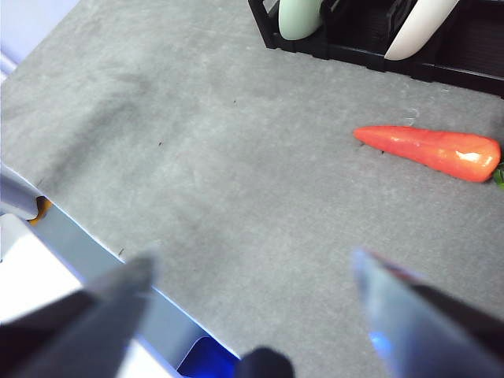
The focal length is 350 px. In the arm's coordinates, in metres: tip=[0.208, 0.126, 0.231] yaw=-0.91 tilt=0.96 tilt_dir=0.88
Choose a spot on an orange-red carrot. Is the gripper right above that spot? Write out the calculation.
Orange-red carrot: pixel (468, 157)
Where the gripper would land: (328, 345)
Offset right in the image ≈ 0.142 m
Offset up in the image ≈ 0.142 m
Image right, in the arm's axes = (cos(yaw), sin(yaw)) = (cos(-0.91), sin(-0.91)) = (0.614, -0.790)
Image up, in the arm's axes = (-sin(yaw), cos(yaw)) = (0.790, 0.614)
Move = offset right × image right + offset up × image up = 0.142 × (0.614, -0.790) + 0.142 × (0.790, 0.614) = (0.199, -0.025) m
Goal = tip + move = (0.208, 0.126) + (0.199, -0.025) = (0.407, 0.101) m
Length of the move = √(0.199² + (-0.025)²) = 0.201 m
Lined up (within 0.02 m)? 0.201 ≥ 0.02, so no
